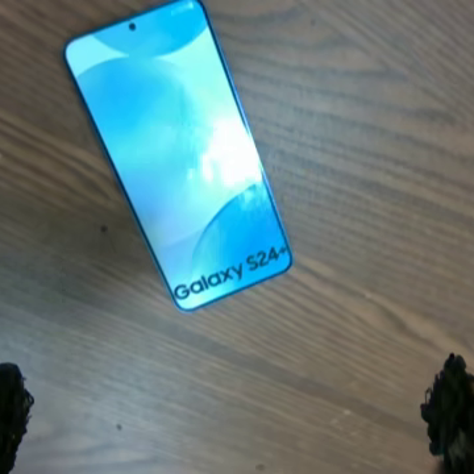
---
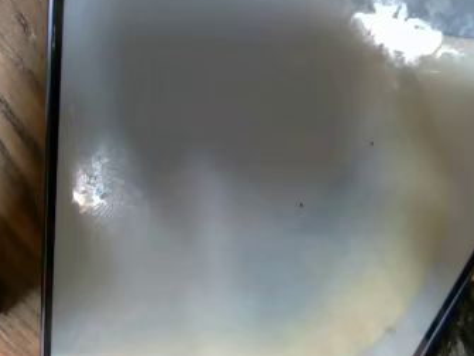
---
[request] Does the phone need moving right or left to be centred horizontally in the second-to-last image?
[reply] right
